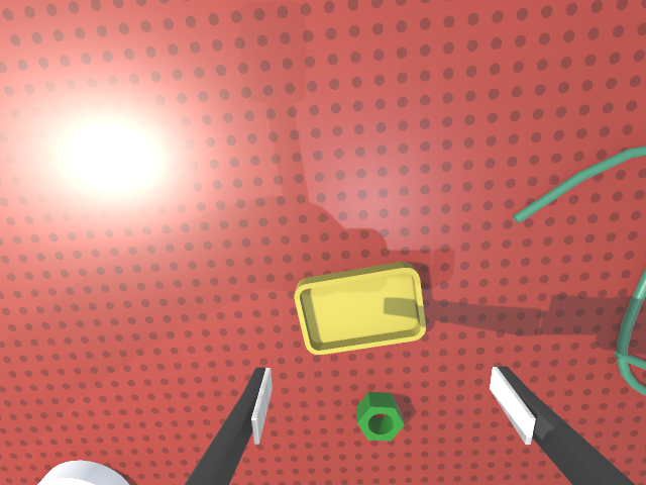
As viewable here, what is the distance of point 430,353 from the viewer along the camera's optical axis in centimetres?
26.5

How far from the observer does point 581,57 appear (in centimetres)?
20.6

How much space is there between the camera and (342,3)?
0.202 metres

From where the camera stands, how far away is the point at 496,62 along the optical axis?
0.682 feet

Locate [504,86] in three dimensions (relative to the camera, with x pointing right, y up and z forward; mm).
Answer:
(115, 99, 212)

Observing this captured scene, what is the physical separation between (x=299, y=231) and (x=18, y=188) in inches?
8.03

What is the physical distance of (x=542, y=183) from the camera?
0.227 meters

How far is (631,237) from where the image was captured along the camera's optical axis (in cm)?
23.5

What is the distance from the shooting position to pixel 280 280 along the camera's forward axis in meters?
0.252

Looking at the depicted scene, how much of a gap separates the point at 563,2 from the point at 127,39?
10.55 inches

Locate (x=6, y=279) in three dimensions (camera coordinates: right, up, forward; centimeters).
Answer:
(-24.6, -2.9, 25.9)

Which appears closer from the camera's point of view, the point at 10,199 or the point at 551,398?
the point at 10,199

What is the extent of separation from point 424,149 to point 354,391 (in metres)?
0.198

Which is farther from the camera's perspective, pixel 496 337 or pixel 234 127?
pixel 496 337

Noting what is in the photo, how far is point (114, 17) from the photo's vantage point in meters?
0.208

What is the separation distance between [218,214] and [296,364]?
0.134 metres

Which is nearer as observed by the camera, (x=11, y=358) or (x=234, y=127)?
(x=234, y=127)
